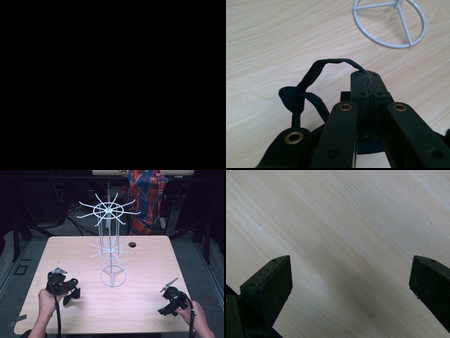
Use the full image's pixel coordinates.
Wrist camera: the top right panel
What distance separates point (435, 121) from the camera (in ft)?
0.690

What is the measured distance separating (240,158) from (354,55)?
7.48 inches

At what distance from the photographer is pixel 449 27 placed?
0.929 ft

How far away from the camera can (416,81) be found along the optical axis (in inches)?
9.12

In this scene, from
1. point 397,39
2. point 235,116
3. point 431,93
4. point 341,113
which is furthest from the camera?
point 397,39

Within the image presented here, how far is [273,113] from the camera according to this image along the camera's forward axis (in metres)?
0.198

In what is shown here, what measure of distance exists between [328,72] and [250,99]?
103 mm

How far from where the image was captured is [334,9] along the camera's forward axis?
270 millimetres

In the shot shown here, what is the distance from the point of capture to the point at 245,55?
22.3cm

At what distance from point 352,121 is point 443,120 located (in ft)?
0.689

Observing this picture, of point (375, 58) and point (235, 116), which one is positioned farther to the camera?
point (375, 58)

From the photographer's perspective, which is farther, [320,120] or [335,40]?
[335,40]

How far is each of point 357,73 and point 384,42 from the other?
0.146 m

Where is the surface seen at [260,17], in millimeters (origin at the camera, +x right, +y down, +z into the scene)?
(-117, -101, 248)

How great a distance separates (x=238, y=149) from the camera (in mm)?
180

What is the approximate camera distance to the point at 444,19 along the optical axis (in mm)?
289

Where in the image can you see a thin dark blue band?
[309, 74]

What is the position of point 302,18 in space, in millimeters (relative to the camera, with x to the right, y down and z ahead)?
(-56, -105, 255)
